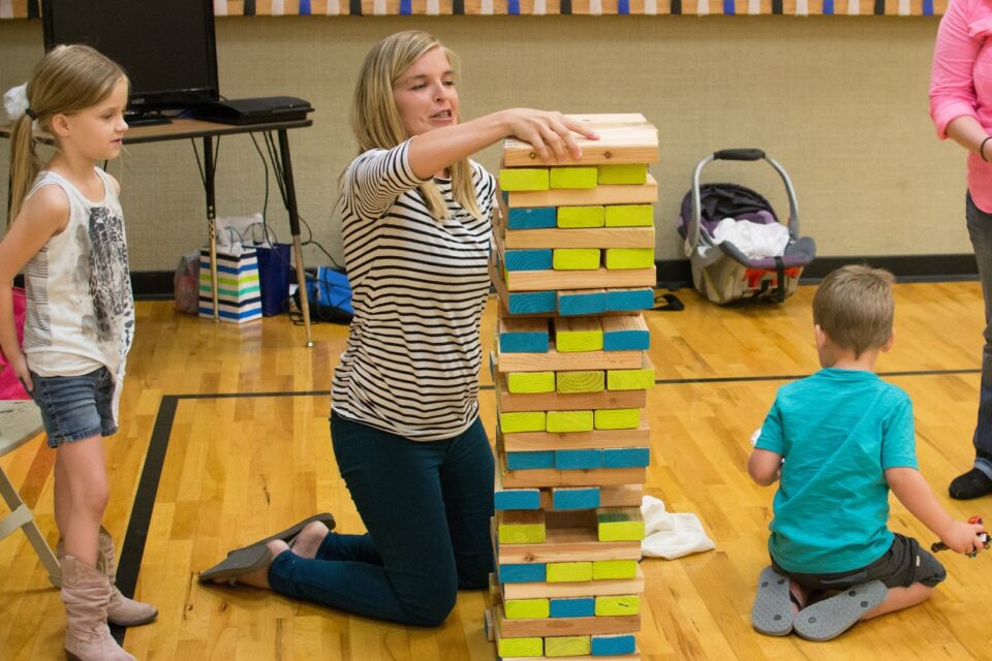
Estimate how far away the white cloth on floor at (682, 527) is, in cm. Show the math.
Edges: (641, 545), (715, 545)
Physical size ≈ 18.2 cm
Apparent size = 715 − 641 = 74 px
Focal length ≈ 1320 px
Distance = focal length × physical size / apparent size = 1320 × 18.2 / 74 = 324.6 cm
